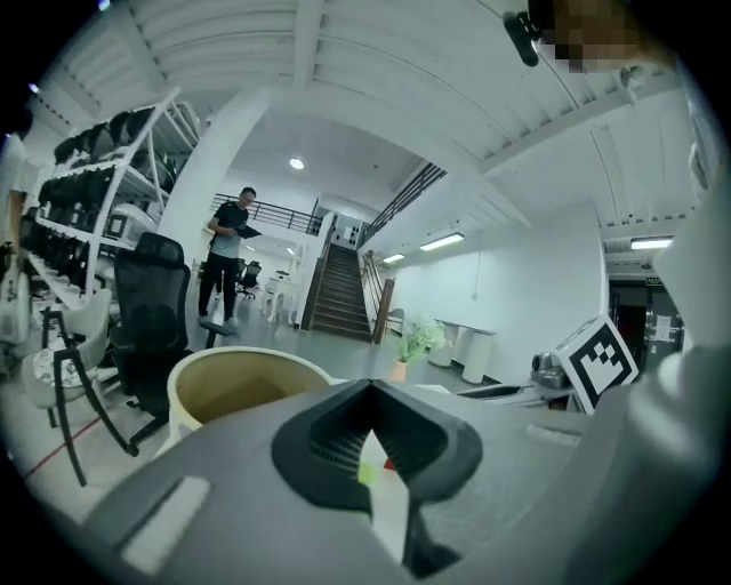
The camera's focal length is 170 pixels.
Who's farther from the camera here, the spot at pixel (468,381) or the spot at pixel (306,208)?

Looking at the spot at pixel (468,381) and the spot at pixel (306,208), the one further back is the spot at pixel (306,208).

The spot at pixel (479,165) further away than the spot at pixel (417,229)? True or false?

False

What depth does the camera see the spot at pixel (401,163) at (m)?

In this image, the depth of the spot at pixel (401,163) is roughly 4.66 m.

